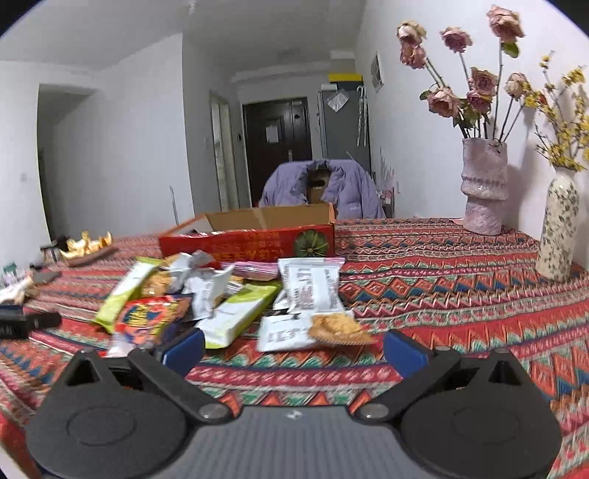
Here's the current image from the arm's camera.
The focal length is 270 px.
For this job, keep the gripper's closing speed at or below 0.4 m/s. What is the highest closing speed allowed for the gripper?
The highest closing speed allowed is 0.4 m/s.
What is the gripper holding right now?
Nothing, it is empty.
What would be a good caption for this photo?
A robot gripper faces a pile of packets on a table with a patterned cloth.
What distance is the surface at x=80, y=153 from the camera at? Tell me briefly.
About 102.8 inches.
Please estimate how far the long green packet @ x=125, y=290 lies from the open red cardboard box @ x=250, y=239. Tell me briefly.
Estimated: 8.5 inches.
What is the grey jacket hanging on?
The grey jacket is draped over the back of a chair behind the table.
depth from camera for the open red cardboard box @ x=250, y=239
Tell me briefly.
17.5 inches, roughly.
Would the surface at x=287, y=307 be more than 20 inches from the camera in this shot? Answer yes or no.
No
